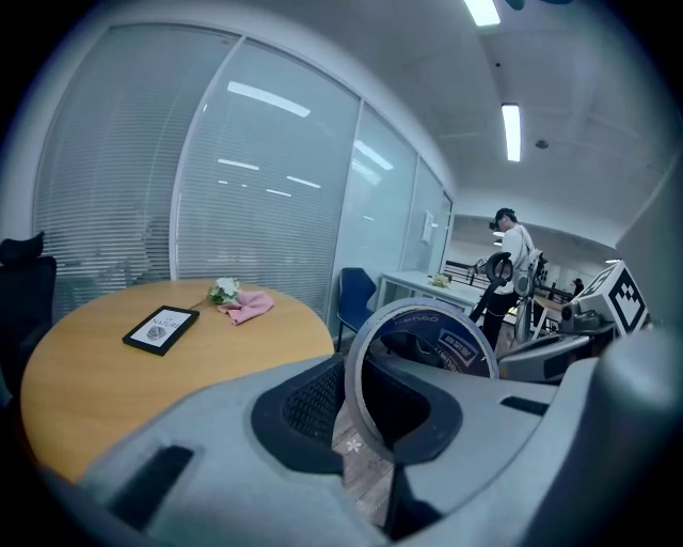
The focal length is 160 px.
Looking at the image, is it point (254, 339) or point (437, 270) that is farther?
point (437, 270)

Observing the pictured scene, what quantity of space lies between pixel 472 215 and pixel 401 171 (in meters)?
2.41

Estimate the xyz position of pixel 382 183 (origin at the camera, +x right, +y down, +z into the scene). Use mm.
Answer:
(361, -891, 1441)

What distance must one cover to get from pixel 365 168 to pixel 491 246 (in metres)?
3.50

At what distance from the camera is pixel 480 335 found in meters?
0.09

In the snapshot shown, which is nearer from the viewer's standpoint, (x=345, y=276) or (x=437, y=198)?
(x=345, y=276)

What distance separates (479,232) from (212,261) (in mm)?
4516

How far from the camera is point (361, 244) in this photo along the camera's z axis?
145.2 centimetres

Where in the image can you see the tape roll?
[461,346]

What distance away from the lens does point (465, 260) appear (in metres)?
3.33

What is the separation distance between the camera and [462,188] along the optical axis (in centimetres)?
286.4

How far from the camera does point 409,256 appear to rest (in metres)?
2.13

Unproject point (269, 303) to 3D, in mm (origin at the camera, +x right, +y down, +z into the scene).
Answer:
(-295, 116, 586)

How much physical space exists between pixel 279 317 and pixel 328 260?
2.595 feet

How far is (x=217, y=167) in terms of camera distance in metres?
0.63

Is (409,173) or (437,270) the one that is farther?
(437,270)

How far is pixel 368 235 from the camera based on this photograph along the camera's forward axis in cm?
149.3

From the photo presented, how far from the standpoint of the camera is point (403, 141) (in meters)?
1.51
